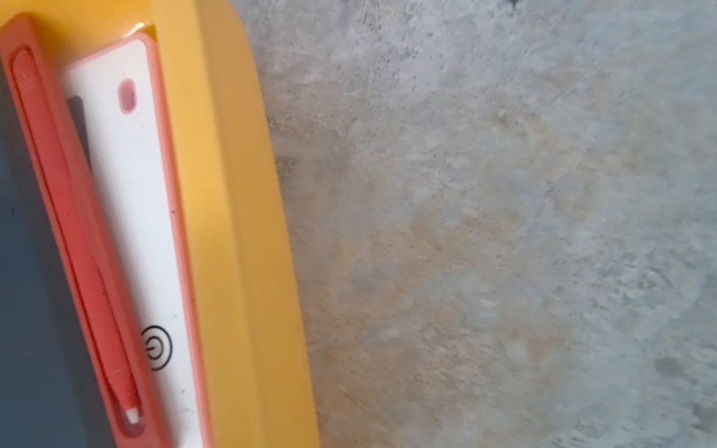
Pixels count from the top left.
> Depth comparison between pixel [99, 141] and pixel [540, 413]: which is farther? Tell me briefly.
I think pixel [99, 141].
> In the actual world, pixel [540, 413] is how far from pixel [162, 396]? Tell me briefly.
roughly 0.107 meters
> For this image, determine the depth of pixel [176, 413]. Tell me briefly.
Depth: 0.132 meters.
